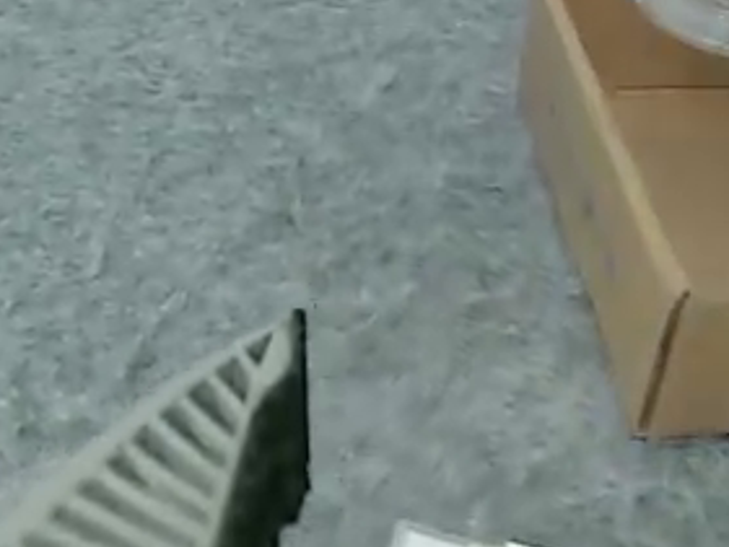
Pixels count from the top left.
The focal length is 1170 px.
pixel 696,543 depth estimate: 0.286 m
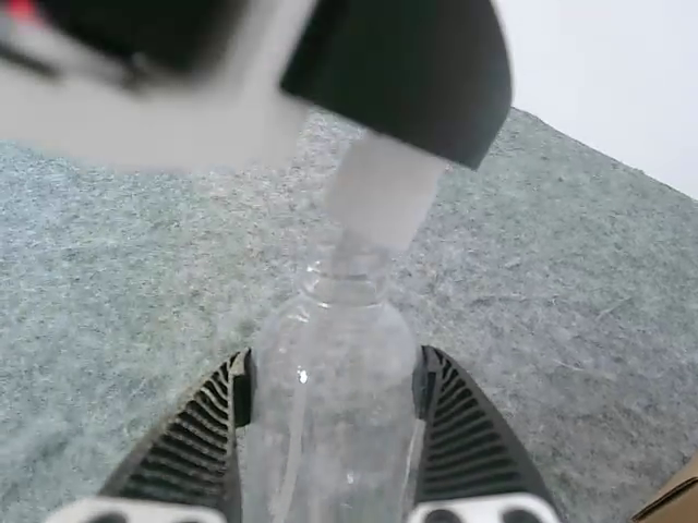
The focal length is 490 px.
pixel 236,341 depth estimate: 0.267 m
